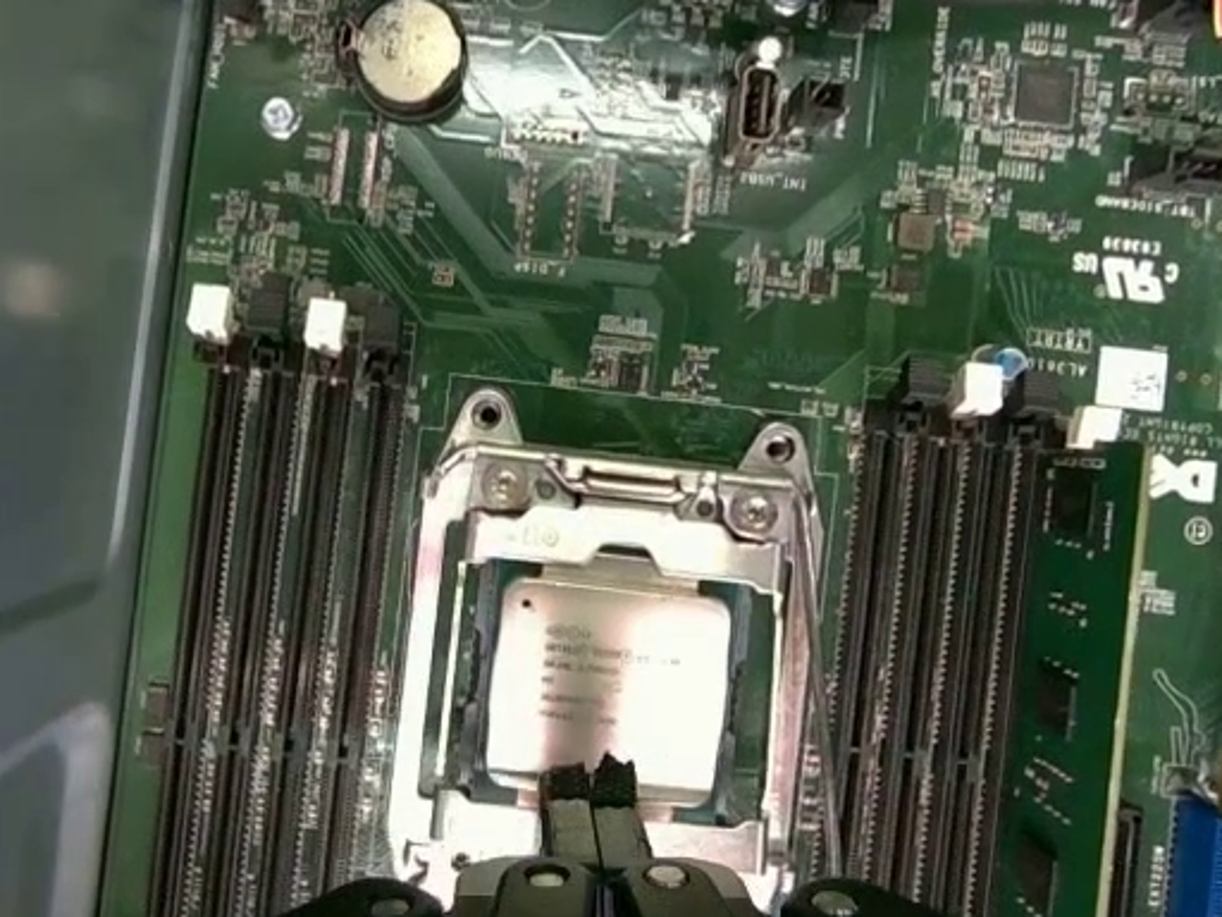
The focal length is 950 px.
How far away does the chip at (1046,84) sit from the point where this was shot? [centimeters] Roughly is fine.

18 centimeters

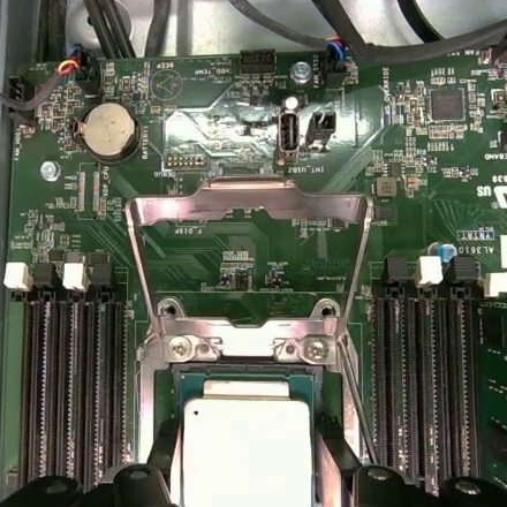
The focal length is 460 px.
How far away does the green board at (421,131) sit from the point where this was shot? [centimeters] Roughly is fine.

16 centimeters

